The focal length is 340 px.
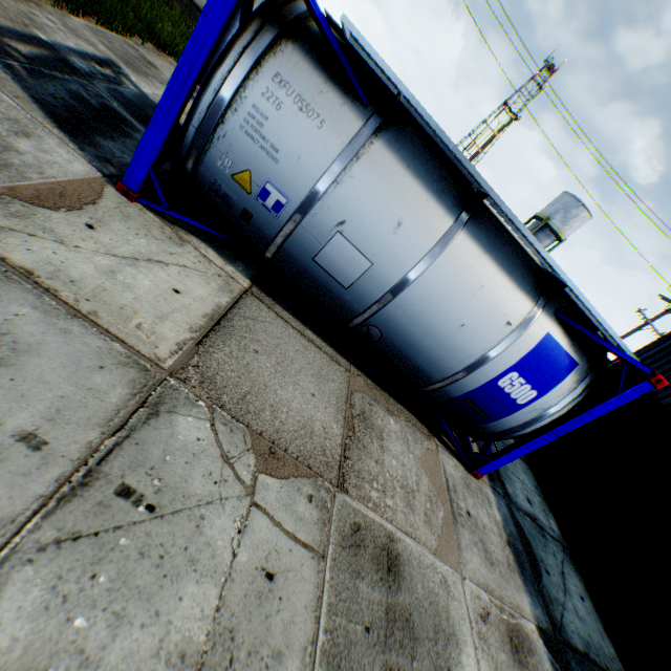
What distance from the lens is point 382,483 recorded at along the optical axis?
397cm

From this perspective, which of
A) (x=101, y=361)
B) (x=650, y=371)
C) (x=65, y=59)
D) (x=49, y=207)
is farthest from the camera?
(x=65, y=59)

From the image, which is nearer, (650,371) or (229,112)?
(229,112)

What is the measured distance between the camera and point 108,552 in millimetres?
1901

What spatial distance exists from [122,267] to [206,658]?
3.20 meters

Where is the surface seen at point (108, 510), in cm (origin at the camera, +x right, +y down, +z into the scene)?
(-137, 105, 202)

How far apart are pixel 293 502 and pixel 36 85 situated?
19.7 ft

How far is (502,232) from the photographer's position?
4445mm

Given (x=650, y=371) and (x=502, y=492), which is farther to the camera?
(x=502, y=492)

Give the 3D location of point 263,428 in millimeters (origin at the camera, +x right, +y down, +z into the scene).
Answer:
(-699, 903, 3266)

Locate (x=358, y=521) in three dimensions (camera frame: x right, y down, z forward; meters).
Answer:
(0.22, 1.85, 3.33)

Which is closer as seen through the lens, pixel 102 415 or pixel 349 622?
pixel 102 415

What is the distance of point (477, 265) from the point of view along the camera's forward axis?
13.9 ft

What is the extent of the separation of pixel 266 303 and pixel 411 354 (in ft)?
7.26

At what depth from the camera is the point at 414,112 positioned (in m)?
4.00

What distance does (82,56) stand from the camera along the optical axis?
5816mm

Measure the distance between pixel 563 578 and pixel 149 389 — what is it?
23.5ft

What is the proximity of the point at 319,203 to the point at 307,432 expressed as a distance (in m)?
2.61

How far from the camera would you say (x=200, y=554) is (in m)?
2.21

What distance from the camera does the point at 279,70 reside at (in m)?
3.46

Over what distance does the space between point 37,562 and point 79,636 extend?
16.4 inches

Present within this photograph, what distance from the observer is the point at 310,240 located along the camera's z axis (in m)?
4.17

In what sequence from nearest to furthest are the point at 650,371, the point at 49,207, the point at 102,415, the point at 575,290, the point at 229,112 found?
the point at 102,415 < the point at 49,207 < the point at 229,112 < the point at 575,290 < the point at 650,371
